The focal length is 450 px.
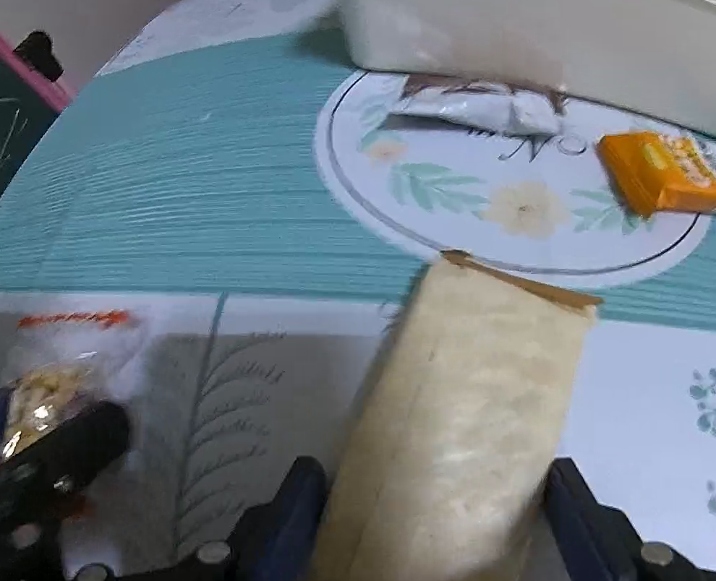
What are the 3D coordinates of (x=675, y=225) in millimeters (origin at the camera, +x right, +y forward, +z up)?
(133, 152, 33)

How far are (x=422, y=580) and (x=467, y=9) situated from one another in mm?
230

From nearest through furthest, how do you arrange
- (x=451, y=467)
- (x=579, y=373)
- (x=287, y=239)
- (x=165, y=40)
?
(x=451, y=467)
(x=579, y=373)
(x=287, y=239)
(x=165, y=40)

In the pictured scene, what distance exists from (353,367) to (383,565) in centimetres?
6.2

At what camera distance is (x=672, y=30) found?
0.14 metres

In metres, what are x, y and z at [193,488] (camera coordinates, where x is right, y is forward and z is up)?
(-0.055, 0.124, -0.060)

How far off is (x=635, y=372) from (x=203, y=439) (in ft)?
0.47

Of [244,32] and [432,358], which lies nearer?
[432,358]

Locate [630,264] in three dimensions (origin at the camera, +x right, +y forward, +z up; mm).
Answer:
(102, 144, 13)

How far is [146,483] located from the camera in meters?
0.13

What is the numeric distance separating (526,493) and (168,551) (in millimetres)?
111

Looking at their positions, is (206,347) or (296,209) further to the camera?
(296,209)

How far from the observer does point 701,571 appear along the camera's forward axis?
0.05 m

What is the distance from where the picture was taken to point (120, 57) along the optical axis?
34.2 centimetres

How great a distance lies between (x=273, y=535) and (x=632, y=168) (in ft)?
0.60

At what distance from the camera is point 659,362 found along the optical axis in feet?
0.40

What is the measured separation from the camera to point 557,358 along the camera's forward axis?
11.7cm

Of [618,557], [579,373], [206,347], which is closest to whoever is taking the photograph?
[618,557]

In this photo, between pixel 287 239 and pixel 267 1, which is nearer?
pixel 287 239

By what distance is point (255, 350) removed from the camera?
0.482 feet

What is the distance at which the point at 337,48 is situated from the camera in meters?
0.26

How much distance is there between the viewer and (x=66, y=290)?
0.18 m

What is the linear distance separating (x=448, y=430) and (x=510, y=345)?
0.03 meters
